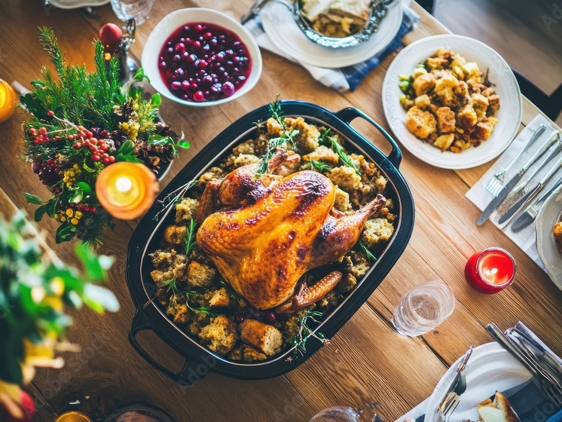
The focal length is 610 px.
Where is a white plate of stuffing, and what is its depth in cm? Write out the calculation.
Pixel: (496, 84)
Edges: (387, 70), (518, 130)
Apparent span = √((518 - 387)² + (130 - 70)²) = 144 px
Physical span ≈ 26.7 cm
Distance from the camera = focal length × physical span / apparent span = 610 × 26.7 / 144 = 113.1 cm
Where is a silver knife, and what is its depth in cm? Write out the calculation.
Pixel: (508, 187)
Edges: (478, 224), (549, 140)
Apparent span = √((549 - 478)² + (224 - 140)²) = 110 px
Physical span ≈ 20.2 cm
Distance from the camera = focal length × physical span / apparent span = 610 × 20.2 / 110 = 112.0 cm
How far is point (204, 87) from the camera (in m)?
1.073
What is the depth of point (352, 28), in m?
1.136
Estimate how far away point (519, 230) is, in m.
1.108
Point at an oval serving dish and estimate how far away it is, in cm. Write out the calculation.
Pixel: (330, 320)
Edges: (138, 352), (391, 139)
Apparent span = √((391 - 138)² + (352 - 139)²) = 331 px
Physical span ≈ 52.4 cm
Distance from the camera = focal length × physical span / apparent span = 610 × 52.4 / 331 = 96.6 cm
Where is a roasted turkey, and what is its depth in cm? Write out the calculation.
Pixel: (276, 233)
Edges: (196, 218), (352, 245)
Apparent span = √((352 - 196)² + (245 - 218)²) = 158 px
Physical span ≈ 24.5 cm
Distance from the camera = focal length × physical span / apparent span = 610 × 24.5 / 158 = 94.6 cm
